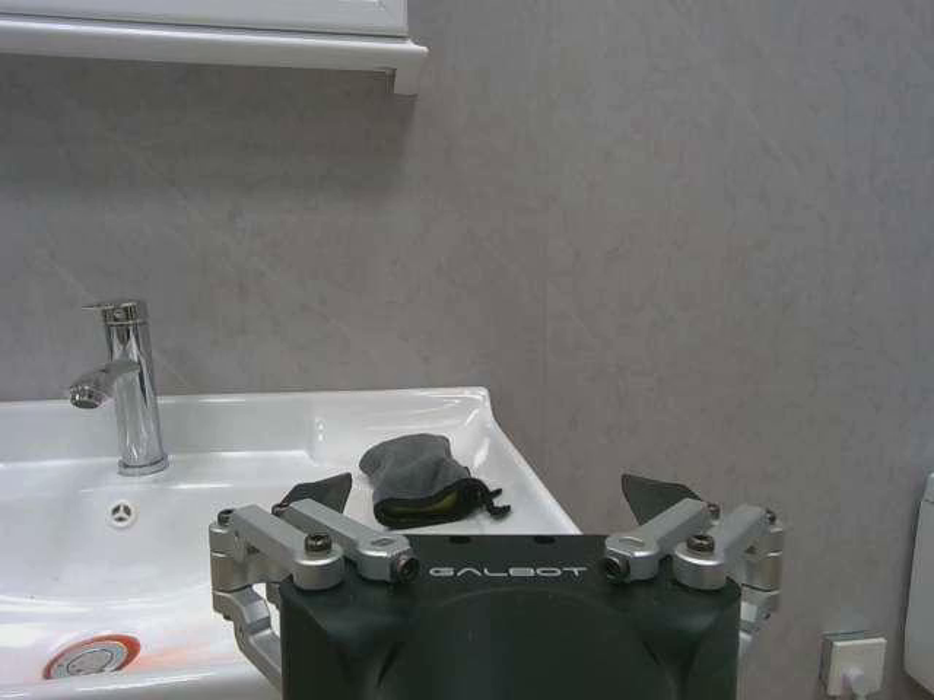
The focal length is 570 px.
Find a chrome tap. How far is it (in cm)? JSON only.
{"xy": [124, 379], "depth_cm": 60.3}
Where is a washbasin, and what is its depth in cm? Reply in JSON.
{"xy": [105, 584], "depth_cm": 57.5}
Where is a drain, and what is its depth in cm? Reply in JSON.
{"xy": [98, 655], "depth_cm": 51.6}
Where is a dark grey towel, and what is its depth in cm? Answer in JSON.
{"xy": [423, 487], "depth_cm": 50.0}
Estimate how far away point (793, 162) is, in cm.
77.6
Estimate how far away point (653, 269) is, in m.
0.768
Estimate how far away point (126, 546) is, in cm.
58.3
